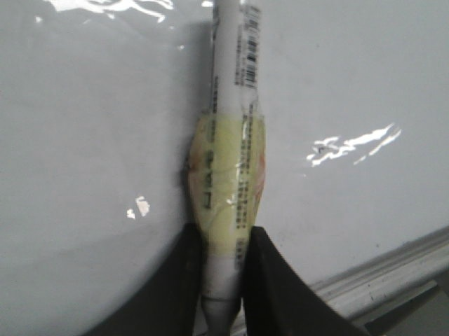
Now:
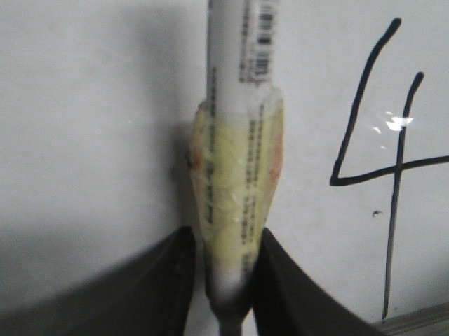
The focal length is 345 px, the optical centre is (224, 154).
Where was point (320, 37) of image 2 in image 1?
out of view
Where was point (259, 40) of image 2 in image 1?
moved
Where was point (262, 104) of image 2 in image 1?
moved
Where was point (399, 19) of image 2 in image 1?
out of view
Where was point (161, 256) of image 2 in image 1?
on the gripper
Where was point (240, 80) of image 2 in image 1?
moved
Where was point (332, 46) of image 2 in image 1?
out of view
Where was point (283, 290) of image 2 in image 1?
on the gripper
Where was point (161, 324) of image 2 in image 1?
on the gripper
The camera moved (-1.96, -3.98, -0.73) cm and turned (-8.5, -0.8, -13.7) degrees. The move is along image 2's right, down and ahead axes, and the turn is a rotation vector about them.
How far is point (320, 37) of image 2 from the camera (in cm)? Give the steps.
Match in image 1: out of view, so can't triangulate
Depth by eye: about 12.5 cm
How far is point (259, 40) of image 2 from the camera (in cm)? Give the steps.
Match in image 1: it moved, so can't triangulate
Depth by eye: about 7.2 cm
